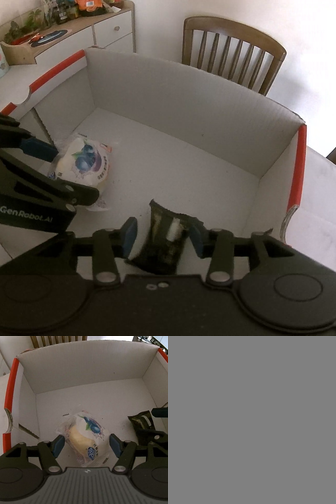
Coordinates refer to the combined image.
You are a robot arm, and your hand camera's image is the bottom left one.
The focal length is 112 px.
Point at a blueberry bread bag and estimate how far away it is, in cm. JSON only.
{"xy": [86, 436], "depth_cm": 13.0}
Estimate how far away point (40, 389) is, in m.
0.216
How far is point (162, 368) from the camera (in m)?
0.185
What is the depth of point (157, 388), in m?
0.217
